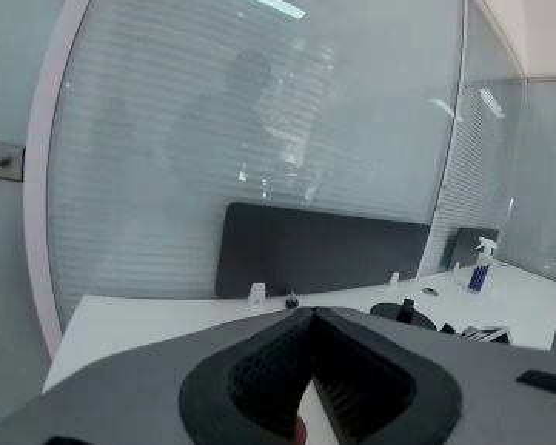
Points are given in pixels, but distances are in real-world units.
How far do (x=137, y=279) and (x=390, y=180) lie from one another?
79.1 centimetres

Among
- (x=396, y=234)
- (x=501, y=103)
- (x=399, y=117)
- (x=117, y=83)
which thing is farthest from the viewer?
(x=501, y=103)

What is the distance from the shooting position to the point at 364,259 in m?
0.720

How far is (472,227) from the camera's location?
1.087 meters

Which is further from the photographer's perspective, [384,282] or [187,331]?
[384,282]

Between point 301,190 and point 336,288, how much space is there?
338 millimetres

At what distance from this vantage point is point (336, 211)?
2.214 feet

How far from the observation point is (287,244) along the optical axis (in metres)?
0.590

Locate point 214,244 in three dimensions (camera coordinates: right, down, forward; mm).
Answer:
(-151, 53, 559)

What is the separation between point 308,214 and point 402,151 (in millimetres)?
437

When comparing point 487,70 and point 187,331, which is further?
point 487,70

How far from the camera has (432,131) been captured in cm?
73.9

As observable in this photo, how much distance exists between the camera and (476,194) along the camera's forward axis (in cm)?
101.9

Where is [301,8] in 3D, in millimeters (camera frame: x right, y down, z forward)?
(42, -540, 444)

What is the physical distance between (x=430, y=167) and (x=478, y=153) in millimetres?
485

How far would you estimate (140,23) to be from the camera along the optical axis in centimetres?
34.8

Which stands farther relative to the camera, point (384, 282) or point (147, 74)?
point (384, 282)

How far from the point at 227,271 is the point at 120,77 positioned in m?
0.478

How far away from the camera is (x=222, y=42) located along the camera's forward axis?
0.420 metres

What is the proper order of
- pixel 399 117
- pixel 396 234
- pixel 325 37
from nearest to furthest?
pixel 325 37 → pixel 399 117 → pixel 396 234

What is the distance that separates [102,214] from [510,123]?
7.067ft

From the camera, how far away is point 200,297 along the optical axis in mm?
583

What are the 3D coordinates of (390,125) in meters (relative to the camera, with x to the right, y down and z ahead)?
(0.363, -0.314, 0.656)
